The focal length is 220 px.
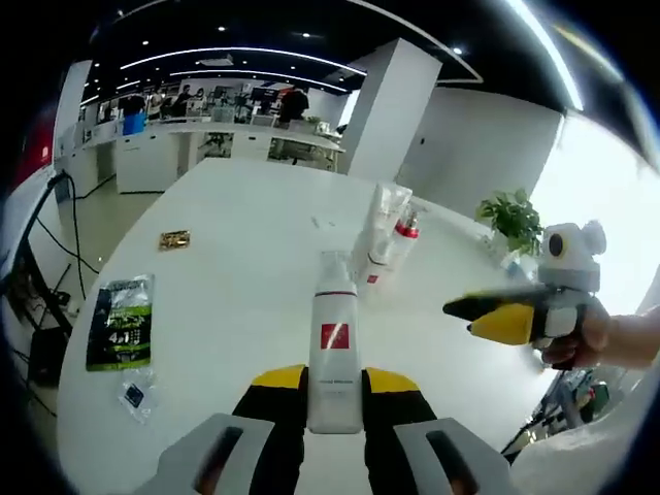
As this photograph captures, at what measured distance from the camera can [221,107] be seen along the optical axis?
8.898 ft

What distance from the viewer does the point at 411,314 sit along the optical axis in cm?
37.2

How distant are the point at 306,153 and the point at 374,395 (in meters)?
3.442

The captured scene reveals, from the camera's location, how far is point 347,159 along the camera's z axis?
8.257 feet

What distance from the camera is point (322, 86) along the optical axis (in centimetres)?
435.5

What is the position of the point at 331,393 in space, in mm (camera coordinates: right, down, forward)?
(-3, 57, 89)

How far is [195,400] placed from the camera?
6.31 inches

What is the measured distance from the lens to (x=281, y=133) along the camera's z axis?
6.912 ft

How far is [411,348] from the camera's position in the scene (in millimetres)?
309

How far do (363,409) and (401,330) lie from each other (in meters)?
0.264

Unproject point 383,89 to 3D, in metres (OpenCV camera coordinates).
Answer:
(0.529, -2.099, 1.848)

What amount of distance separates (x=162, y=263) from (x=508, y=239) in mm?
1173

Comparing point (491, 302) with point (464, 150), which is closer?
point (491, 302)

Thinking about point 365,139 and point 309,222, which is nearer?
point 309,222

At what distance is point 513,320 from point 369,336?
0.223 m

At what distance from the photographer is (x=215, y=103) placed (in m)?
3.370

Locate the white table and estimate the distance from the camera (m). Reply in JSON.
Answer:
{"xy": [249, 278], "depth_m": 0.321}

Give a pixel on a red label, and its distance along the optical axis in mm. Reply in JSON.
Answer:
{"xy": [372, 277], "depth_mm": 325}

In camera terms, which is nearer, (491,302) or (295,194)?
(491,302)
